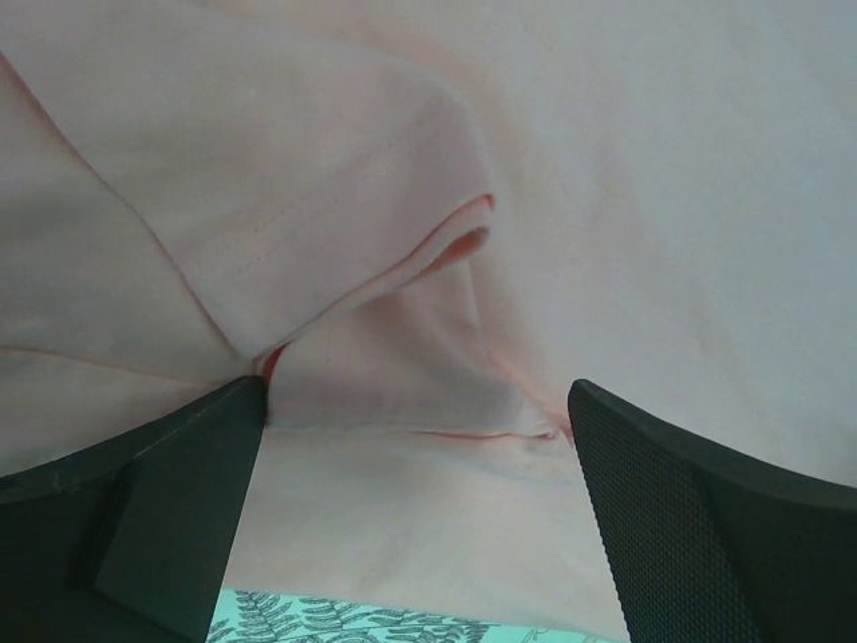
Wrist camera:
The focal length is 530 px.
Report the depth value at the cloth at (477, 204).
15.4cm
sideways offset the cloth at (477, 204) vs gripper
right by 1.8cm
